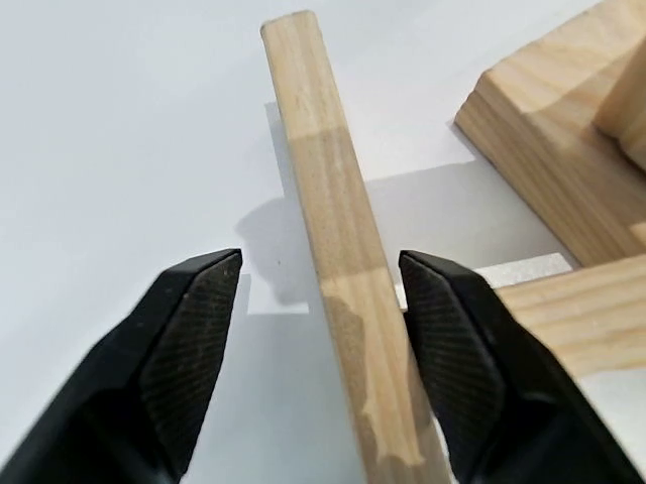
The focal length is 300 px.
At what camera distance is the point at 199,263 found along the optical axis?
8.2 centimetres

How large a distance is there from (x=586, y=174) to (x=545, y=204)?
0.056 feet

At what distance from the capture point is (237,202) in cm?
12.5

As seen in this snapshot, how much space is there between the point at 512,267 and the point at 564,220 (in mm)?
23

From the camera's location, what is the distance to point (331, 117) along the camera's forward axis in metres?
0.098

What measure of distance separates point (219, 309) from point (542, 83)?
127 mm

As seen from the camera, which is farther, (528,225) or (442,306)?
(528,225)

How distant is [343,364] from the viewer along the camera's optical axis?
0.078 metres

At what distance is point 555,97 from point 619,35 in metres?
0.035

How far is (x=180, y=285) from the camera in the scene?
6.8 cm

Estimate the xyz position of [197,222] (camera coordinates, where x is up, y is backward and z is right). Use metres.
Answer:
(0.011, -0.125, -0.050)

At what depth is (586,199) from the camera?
9.6cm

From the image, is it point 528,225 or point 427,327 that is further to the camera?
point 528,225

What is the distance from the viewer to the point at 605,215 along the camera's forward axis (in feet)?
0.304

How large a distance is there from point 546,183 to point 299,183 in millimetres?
86

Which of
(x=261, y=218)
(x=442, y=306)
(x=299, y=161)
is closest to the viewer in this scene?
(x=442, y=306)

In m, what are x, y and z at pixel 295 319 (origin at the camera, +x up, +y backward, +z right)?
(-0.024, -0.107, -0.009)

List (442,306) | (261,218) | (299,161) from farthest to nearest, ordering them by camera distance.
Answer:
(261,218), (299,161), (442,306)

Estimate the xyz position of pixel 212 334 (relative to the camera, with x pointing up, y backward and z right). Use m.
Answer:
(-0.022, -0.078, -0.028)

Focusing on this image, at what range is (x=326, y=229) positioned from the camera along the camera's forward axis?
90 mm

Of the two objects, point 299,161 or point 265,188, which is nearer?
point 299,161

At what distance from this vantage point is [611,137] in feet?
0.314

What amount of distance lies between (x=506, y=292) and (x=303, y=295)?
0.208ft
